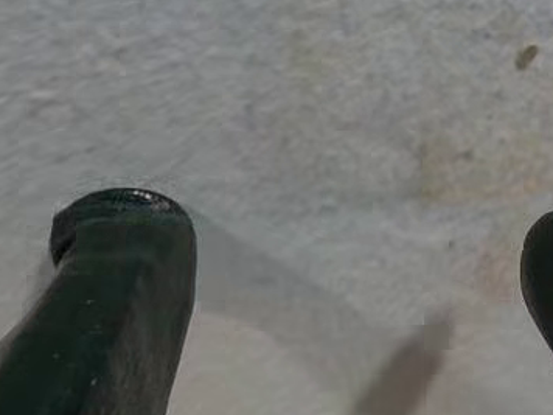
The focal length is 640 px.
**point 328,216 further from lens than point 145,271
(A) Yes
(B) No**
A

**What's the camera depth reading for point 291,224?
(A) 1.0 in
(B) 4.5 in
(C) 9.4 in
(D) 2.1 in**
B

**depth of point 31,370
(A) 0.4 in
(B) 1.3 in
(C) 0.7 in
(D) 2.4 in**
D

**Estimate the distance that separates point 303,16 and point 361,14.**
0.3 in

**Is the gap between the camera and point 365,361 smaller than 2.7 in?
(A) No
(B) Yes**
A

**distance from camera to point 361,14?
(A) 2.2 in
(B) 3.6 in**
B

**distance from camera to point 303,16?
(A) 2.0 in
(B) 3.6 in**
B

